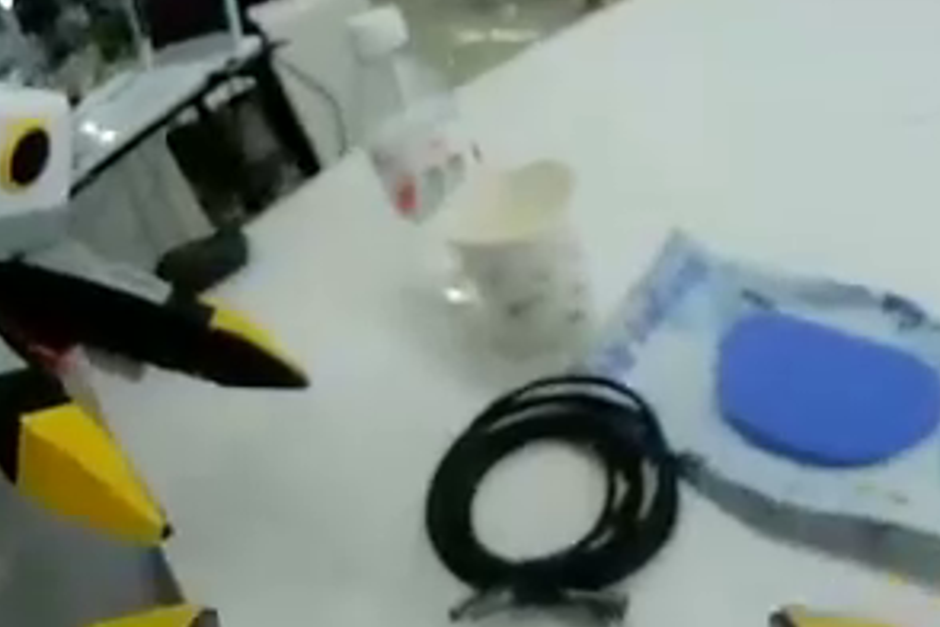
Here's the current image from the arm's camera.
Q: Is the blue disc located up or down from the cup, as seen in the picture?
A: Down.
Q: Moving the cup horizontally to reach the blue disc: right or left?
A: Right.
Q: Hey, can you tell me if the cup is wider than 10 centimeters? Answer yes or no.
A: No.
